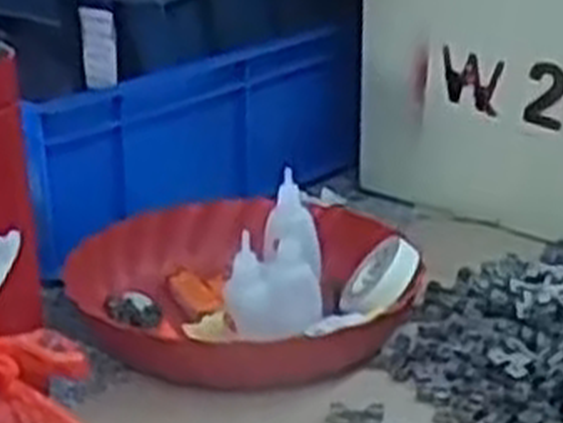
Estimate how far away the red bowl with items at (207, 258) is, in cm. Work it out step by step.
Endpoints: (61, 278), (426, 278)
Physical size ≈ 24.9 cm
Size in pixels = 426 - 61 = 365 px
Focal length ≈ 1210 px
Depth = focal length × physical size / size in pixels = 1210 × 24.9 / 365 = 82.5 cm
